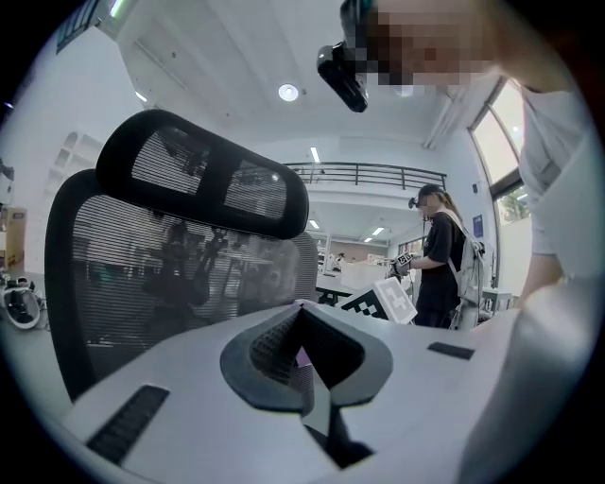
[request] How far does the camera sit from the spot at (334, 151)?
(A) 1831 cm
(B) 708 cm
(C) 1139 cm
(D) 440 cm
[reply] (D) 440 cm
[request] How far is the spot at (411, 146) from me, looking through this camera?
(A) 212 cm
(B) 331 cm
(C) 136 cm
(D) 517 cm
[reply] (B) 331 cm
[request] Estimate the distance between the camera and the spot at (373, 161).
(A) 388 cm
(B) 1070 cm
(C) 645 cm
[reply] (A) 388 cm
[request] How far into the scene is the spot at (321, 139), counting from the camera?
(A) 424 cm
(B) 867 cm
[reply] (A) 424 cm
